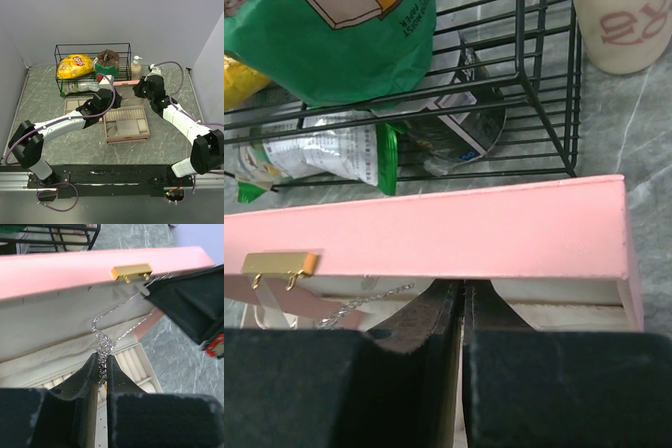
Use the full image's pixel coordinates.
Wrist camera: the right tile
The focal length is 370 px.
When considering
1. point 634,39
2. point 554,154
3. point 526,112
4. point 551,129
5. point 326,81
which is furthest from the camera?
point 526,112

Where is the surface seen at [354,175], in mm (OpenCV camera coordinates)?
(-91, -48, 369)

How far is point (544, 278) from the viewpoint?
0.090m

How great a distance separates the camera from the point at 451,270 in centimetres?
10.2

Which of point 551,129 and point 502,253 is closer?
point 502,253

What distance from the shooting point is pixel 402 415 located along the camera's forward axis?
0.172 ft

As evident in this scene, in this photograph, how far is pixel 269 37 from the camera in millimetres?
196

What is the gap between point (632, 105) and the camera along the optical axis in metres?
0.325

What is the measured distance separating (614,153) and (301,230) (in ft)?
0.938

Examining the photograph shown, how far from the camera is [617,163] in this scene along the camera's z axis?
32.1 centimetres

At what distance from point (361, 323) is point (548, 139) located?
24.1 cm

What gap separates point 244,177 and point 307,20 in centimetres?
32.3

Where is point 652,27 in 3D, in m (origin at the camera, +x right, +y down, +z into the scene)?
(0.165, -0.159, 0.279)

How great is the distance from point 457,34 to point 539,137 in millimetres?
133

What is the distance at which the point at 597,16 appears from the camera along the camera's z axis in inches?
10.73

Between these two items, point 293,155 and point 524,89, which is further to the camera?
point 293,155

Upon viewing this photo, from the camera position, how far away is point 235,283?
226 millimetres
